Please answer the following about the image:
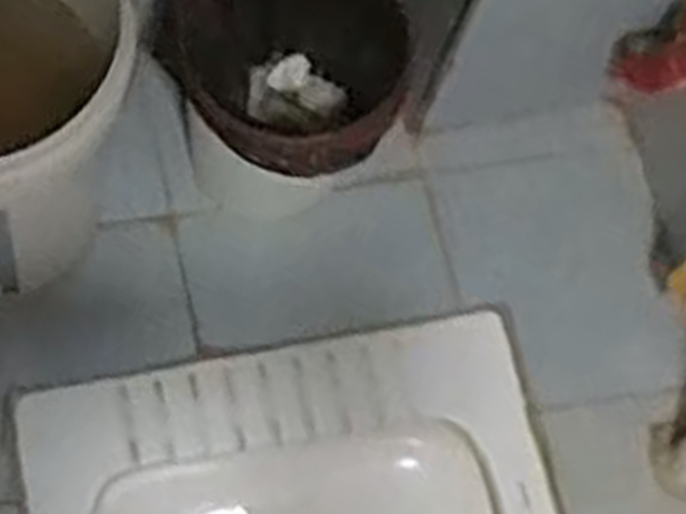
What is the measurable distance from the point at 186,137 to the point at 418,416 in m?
0.421

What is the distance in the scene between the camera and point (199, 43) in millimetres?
1447

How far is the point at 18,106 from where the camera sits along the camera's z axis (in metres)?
1.489

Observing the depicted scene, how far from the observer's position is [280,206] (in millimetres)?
1510

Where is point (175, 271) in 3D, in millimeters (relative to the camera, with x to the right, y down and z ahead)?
(-192, 17, 1475)

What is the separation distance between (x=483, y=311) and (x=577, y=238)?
18.6 centimetres

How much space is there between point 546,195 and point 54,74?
59.8 centimetres

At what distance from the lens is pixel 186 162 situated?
1523 mm

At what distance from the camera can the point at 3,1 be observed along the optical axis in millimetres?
1386

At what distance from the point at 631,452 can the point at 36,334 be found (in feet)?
2.193

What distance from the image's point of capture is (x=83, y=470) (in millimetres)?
1383

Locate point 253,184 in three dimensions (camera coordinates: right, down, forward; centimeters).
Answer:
(-10.6, -8.4, 151.8)

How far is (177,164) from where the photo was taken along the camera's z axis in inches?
59.86

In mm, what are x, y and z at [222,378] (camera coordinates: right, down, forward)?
(-137, 137, 1456)

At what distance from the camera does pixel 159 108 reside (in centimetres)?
153.4

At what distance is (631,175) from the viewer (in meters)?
1.613

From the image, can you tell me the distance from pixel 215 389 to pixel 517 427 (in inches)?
13.17

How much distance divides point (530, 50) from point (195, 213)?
428 mm
